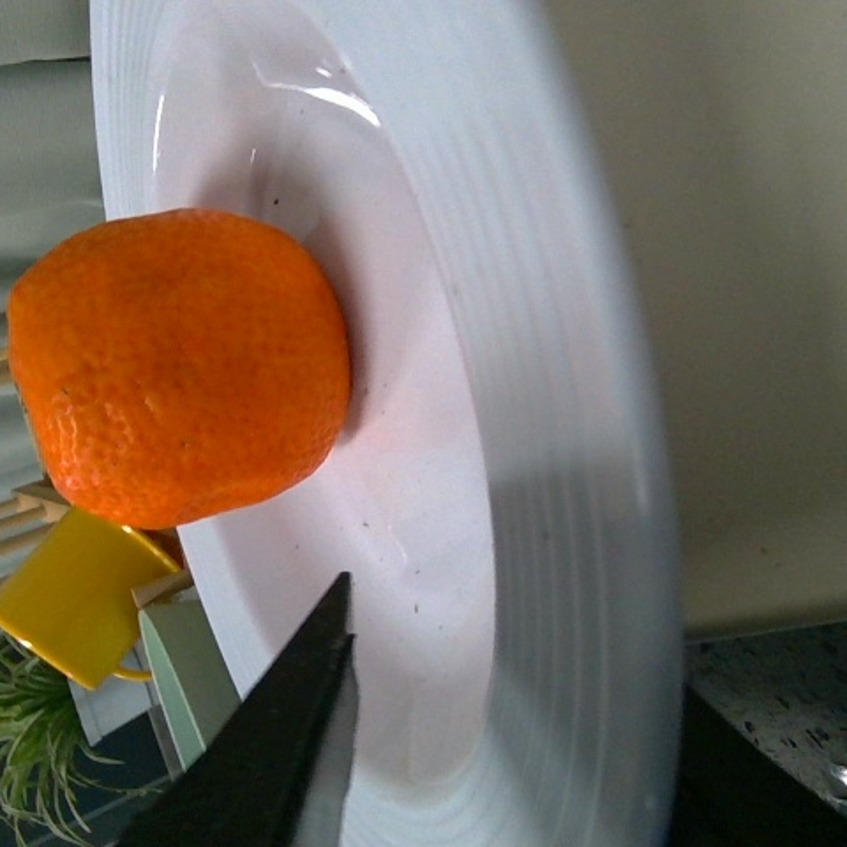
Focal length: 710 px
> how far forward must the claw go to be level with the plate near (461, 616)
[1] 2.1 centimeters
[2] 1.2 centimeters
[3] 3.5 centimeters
3
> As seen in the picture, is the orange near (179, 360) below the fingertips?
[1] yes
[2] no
2
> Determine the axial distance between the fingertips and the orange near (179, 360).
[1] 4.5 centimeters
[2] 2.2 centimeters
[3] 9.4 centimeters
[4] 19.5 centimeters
1
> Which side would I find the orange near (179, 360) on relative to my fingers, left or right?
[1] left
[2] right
1
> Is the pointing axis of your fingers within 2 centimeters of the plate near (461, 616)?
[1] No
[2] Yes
1
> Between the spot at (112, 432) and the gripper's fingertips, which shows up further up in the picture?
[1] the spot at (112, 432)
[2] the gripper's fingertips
1
